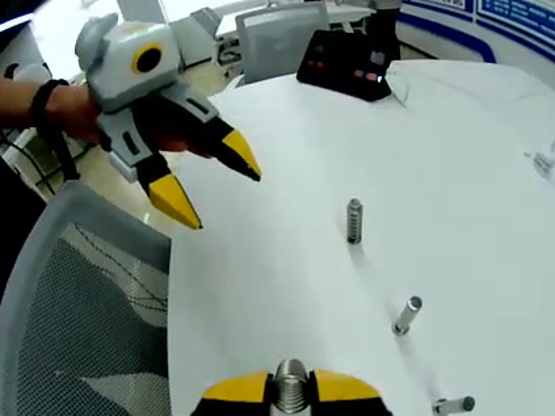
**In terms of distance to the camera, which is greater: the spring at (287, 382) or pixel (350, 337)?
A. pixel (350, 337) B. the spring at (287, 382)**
A.

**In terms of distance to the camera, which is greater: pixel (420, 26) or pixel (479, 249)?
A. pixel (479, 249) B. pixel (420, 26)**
B.

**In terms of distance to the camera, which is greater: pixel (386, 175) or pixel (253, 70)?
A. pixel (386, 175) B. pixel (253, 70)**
B.

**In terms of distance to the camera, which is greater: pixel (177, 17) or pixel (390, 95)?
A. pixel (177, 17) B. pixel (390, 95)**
A.

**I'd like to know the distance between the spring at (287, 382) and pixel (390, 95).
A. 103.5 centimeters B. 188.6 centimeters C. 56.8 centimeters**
C.

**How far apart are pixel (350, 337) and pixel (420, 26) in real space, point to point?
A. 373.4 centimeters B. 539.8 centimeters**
A.

